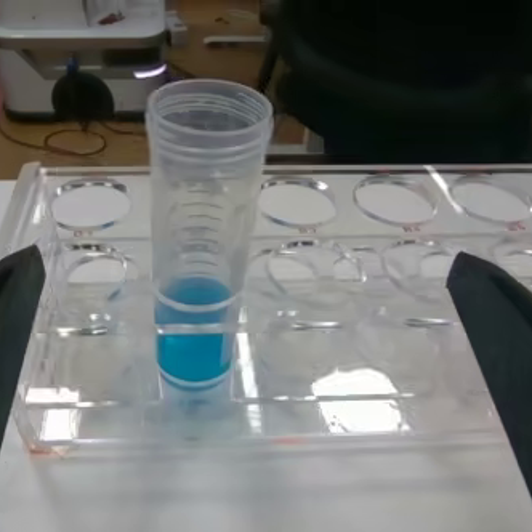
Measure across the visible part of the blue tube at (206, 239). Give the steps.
Real size: about 2.6 cm
Edge pixels: (151, 239), (249, 239)
Size in pixels = 249 - 151 = 98 px
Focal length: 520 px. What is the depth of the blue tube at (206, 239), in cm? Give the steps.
Distance from the camera = focal length * real size / size in pixels = 520 * 2.6 / 98 = 13.8 cm
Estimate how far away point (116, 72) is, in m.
1.68
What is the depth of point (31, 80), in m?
1.68
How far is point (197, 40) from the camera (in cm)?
232.0
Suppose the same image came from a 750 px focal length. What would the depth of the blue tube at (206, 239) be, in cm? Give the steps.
Distance from the camera = focal length * real size / size in pixels = 750 * 2.6 / 98 = 19.9 cm
